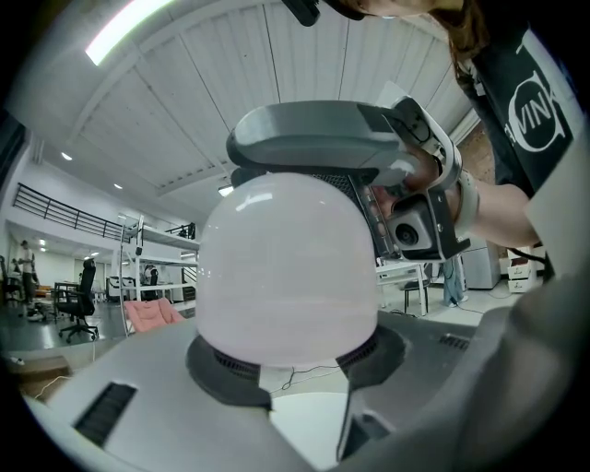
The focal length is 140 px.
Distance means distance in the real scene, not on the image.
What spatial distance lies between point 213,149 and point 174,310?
2363 millimetres

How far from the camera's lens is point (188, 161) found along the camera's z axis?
1787 millimetres

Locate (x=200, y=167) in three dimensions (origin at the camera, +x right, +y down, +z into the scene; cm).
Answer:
(-163.3, -116.5, 198.9)

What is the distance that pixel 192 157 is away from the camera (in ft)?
5.680

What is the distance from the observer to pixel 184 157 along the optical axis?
1.672 m

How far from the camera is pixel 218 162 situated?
75.16 inches

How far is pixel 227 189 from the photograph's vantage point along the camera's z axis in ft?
7.179

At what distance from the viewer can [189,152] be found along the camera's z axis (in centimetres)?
163.1

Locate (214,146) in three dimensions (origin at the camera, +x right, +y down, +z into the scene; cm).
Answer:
(-118.9, -130.6, 167.1)

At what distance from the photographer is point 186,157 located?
5.529 ft

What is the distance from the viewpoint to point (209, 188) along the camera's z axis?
100.22 inches

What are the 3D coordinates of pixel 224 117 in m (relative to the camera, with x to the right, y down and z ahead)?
(-0.876, -1.455, 1.306)

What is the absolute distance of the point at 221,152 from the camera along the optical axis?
1.824 metres
